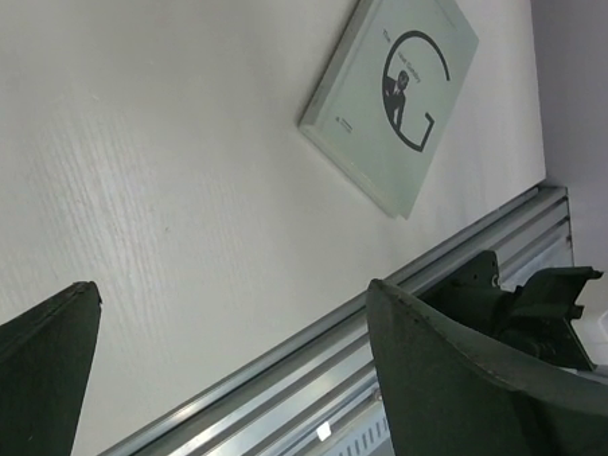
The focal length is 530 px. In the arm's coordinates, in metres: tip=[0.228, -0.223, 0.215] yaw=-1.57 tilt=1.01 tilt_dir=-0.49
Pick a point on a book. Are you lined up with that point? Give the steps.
Book: pixel (380, 108)
Going straight down, the gripper lands at: (32, 251)
Offset right in the picture ≈ 0.294 m
Offset up in the picture ≈ 0.114 m
Picture right, in the arm's axes = (cos(yaw), sin(yaw)) = (cos(-1.57), sin(-1.57)) = (0.001, -1.000)
Picture up, in the arm's axes = (-sin(yaw), cos(yaw)) = (1.000, 0.001)
Move = offset right * picture right + offset up * picture up = 0.294 * (0.001, -1.000) + 0.114 * (1.000, 0.001) = (0.114, -0.294) m
New position = tip + move = (0.228, -0.223) + (0.114, -0.294) = (0.342, -0.517) m
Distance to move = sqrt(0.114^2 + (-0.294)^2) = 0.315 m
Lined up (within 0.02 m)? 0.315 >= 0.02, so no
